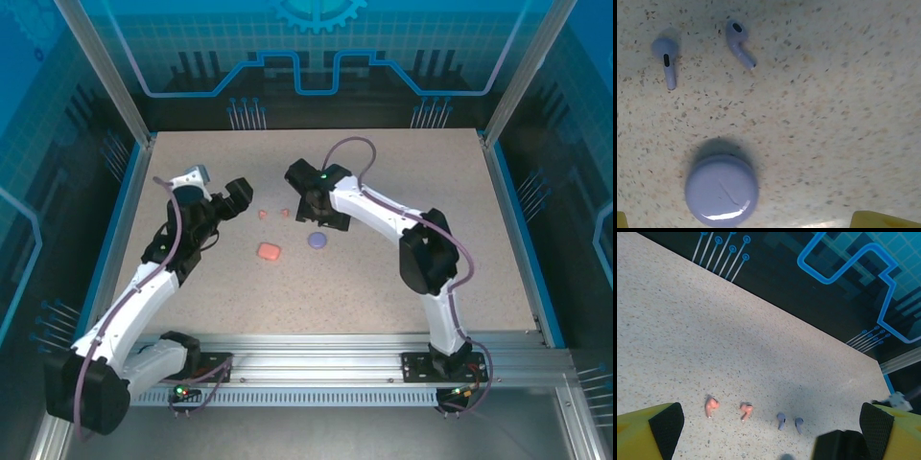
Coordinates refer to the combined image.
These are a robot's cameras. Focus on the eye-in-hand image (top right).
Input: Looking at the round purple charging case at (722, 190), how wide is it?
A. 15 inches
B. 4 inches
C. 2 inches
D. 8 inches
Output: C
